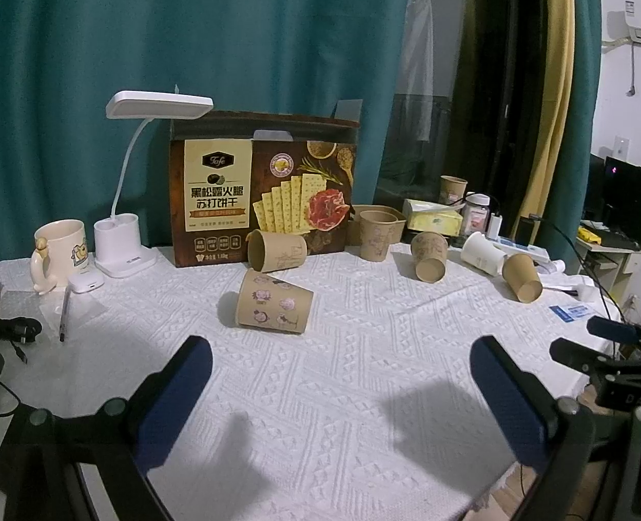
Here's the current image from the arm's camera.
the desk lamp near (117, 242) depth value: 452 millimeters.
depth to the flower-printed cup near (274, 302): 358 millimeters.
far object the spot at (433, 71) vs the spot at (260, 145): The spot at (433, 71).
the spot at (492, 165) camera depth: 1122 millimeters.
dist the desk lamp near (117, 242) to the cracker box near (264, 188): 271 millimeters.
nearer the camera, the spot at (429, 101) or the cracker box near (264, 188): The cracker box near (264, 188).
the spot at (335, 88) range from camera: 587 millimeters.
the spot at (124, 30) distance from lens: 358 millimeters.
